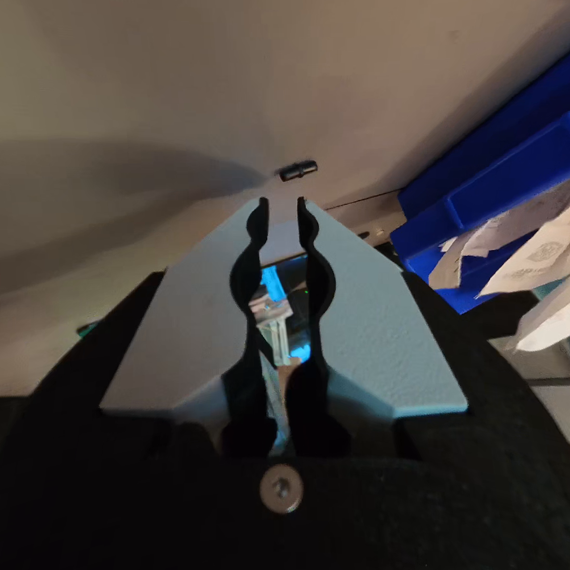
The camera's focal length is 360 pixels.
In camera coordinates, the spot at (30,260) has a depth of 14 cm.
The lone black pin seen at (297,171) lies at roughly 16 cm from the camera.
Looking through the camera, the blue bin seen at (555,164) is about 16 cm away.
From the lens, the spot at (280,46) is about 8 cm away.
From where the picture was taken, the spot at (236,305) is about 9 cm away.
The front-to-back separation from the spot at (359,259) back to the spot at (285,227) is 15 cm.
